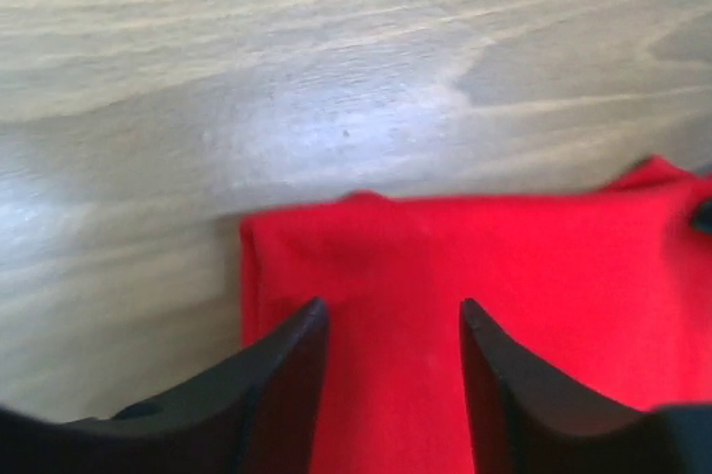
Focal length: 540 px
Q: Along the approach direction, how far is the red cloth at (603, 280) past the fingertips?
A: 5.1 cm or so.
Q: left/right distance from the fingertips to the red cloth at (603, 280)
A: 8.6 cm right to line up with the red cloth at (603, 280).
